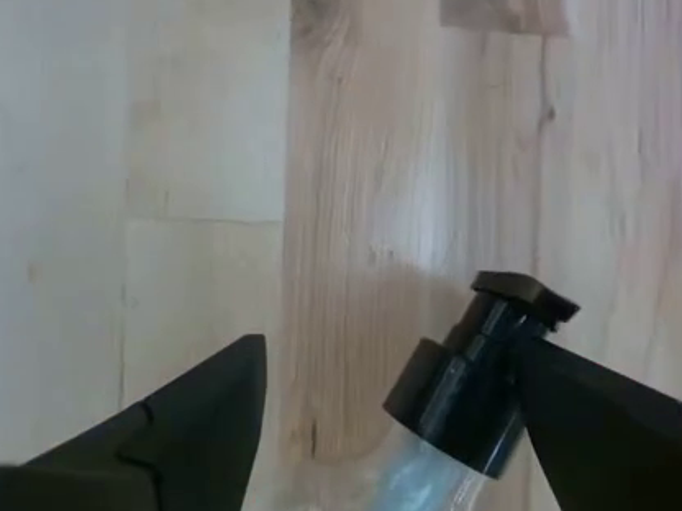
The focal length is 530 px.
| pixel (x=5, y=100) z distance from camera | 148 mm |
| estimated depth of pixel (x=40, y=10) | 149 mm |
| Euclidean pixel (x=276, y=313)–pixel (x=5, y=100) | 96 mm |
| estimated depth of pixel (x=12, y=126) | 148 mm |
| sensor-to-pixel (x=518, y=117) distance | 166 mm |
